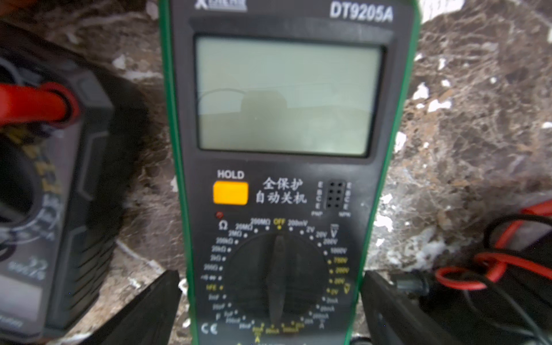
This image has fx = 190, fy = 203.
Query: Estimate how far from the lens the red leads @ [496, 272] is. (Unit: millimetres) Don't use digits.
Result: eighty-five millimetres
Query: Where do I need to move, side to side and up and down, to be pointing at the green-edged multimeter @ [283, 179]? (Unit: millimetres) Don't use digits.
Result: five millimetres right, fifty-five millimetres up
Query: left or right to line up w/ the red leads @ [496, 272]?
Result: right
